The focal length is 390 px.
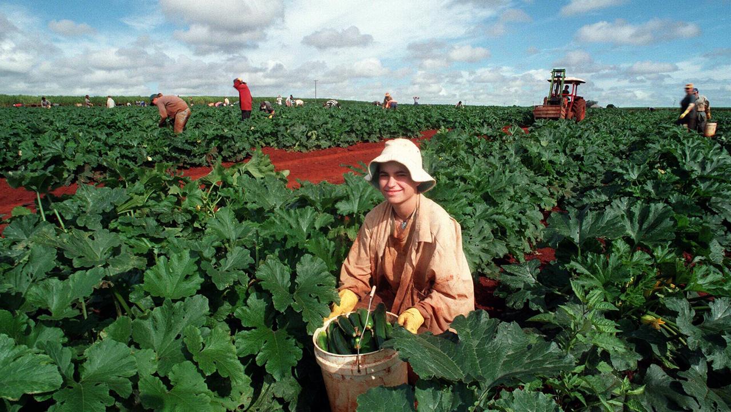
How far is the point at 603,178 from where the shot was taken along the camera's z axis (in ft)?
22.4

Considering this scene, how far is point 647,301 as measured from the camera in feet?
9.53

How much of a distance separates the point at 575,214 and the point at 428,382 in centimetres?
226

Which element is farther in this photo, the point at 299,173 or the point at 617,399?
the point at 299,173

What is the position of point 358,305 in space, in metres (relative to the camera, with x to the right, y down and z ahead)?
(-0.06, 0.74, 2.89)

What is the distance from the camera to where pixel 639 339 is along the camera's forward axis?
268 centimetres

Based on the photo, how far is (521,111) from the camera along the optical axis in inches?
1665

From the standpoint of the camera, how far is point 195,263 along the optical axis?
2607 millimetres

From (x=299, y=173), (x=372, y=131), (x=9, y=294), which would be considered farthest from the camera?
(x=372, y=131)

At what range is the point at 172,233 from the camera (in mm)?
3445

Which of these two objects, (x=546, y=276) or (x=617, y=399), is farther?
(x=546, y=276)

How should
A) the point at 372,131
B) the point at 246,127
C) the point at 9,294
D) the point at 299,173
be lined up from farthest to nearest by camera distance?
the point at 372,131
the point at 246,127
the point at 299,173
the point at 9,294

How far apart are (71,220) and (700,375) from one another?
4734 mm

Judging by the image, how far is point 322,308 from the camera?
7.36 ft

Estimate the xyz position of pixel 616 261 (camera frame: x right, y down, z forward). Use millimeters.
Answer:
(1714, 381, 2650)

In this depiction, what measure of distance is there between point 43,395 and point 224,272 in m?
0.99

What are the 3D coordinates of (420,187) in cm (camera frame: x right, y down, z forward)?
(40, -13, 280)

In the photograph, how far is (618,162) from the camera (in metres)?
7.75

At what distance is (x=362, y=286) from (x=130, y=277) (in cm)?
172

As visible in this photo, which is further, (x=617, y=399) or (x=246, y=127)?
(x=246, y=127)

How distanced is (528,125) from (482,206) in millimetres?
29591

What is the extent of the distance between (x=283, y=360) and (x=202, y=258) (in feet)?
3.07

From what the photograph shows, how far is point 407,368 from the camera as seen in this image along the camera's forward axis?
258 cm
